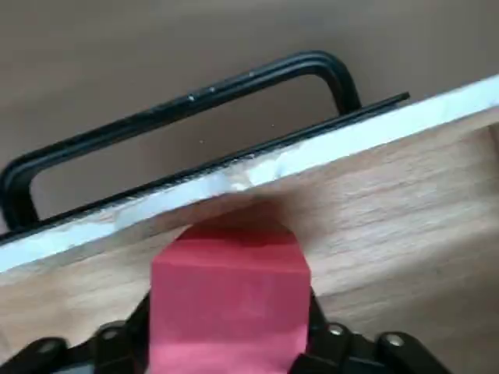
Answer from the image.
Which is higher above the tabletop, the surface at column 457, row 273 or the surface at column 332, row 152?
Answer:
surface at column 332, row 152
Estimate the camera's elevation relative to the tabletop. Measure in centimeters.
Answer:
16.2
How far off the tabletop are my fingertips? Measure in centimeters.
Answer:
1.5
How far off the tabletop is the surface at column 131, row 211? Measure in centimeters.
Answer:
6.8
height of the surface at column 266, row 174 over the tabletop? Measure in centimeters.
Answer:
6.8
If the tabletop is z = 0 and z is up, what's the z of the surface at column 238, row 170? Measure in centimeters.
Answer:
6.8
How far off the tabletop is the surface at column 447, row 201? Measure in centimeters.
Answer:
0.0
